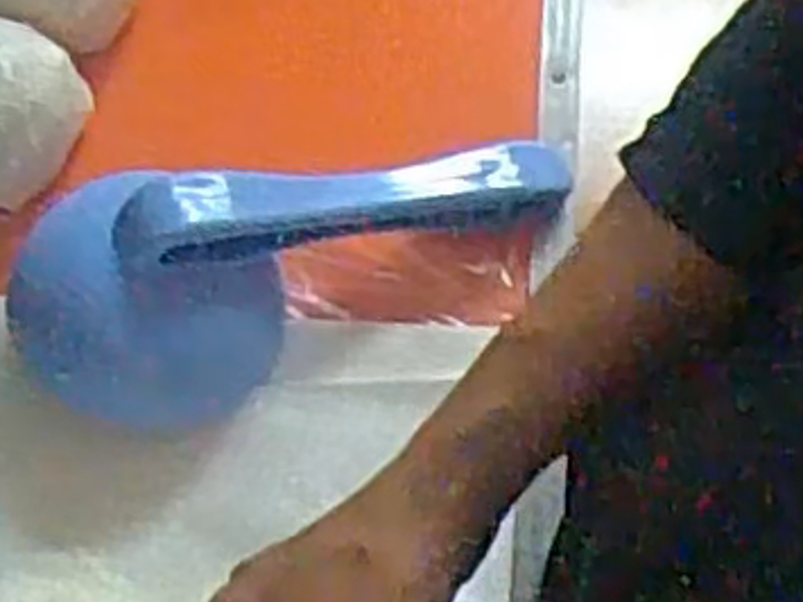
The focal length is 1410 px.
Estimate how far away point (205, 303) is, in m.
0.461
